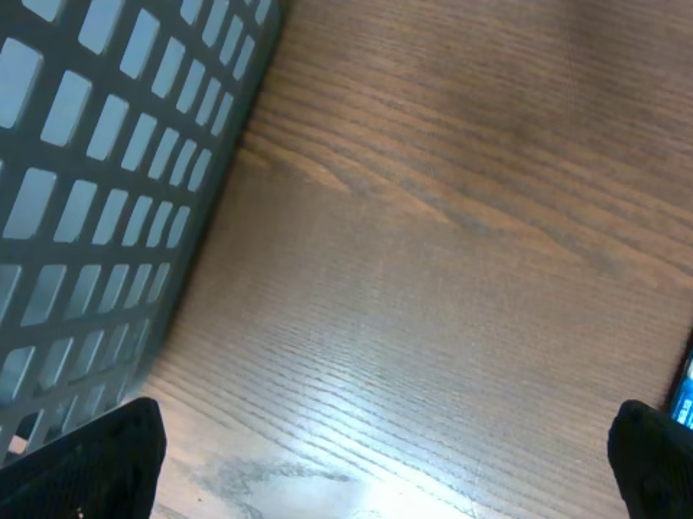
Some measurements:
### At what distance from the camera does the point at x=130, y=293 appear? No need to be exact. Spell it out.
two hundred sixty-nine millimetres

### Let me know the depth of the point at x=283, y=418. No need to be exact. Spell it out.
three hundred twenty-six millimetres

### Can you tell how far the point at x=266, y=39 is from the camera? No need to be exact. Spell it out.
three hundred twelve millimetres

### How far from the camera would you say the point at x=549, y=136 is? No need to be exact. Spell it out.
two hundred ninety-six millimetres

